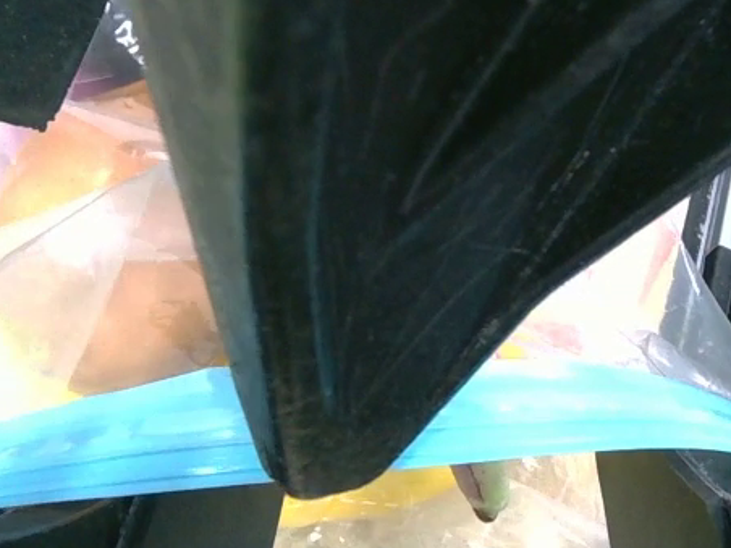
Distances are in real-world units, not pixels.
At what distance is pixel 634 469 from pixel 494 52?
0.277ft

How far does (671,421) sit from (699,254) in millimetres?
241

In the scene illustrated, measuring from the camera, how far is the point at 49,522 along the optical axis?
0.076 metres

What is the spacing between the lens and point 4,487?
0.082m

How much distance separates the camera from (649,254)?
294mm

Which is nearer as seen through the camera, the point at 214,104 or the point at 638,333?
the point at 214,104

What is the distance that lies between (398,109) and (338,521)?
20.6cm

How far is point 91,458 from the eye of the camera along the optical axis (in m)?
0.083

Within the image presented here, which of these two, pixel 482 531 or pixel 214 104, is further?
pixel 482 531

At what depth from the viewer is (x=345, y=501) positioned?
0.227 meters

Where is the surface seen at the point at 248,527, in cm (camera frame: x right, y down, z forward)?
(-1.9, 4.2, 12.0)

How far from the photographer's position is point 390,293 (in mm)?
52

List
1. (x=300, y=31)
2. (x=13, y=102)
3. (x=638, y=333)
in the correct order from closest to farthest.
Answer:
(x=300, y=31) < (x=13, y=102) < (x=638, y=333)

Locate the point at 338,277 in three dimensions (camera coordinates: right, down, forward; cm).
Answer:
(-0.2, 0.0, 4.8)

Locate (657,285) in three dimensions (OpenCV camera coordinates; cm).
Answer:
(12.6, 0.5, 28.7)

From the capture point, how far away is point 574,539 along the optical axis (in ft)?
0.762

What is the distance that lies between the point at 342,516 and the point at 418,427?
16.7cm

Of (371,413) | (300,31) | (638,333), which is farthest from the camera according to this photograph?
(638,333)

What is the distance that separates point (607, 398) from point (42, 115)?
0.328 feet

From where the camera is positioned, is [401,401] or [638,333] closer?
[401,401]

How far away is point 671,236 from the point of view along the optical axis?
307mm

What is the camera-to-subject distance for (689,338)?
0.276 meters
